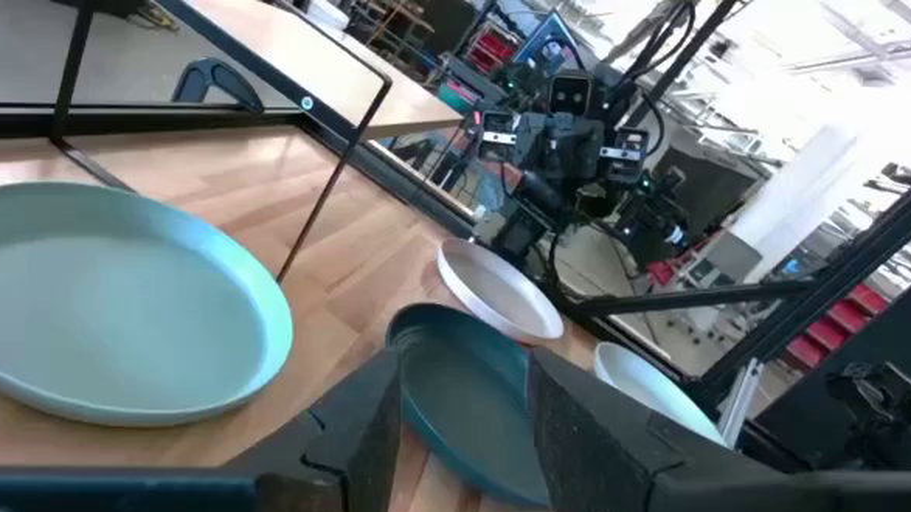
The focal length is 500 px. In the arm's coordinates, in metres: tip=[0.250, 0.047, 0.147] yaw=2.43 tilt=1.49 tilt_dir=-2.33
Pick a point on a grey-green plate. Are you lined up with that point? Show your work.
Grey-green plate: at (106, 309)
Going straight down, the gripper lands: below the image
Gap right in the image ≈ -0.127 m
Gap up in the image ≈ 0.158 m
Image right, in the arm's axes = (cos(yaw), sin(yaw)) = (cos(2.43), sin(2.43)) = (-0.757, 0.653)
Image up, in the arm's axes = (-sin(yaw), cos(yaw)) = (-0.653, -0.757)
Move = gap right × image right + gap up × image up = -0.127 × (-0.757, 0.653) + 0.158 × (-0.653, -0.757) = (-0.007, -0.203) m
Goal = tip + move = (0.250, 0.047) + (-0.007, -0.203) = (0.243, -0.156) m
Length of the move = √((-0.007)² + (-0.203)²) = 0.203 m
Lined up (within 0.02 m)? 0.203 ≥ 0.02, so no
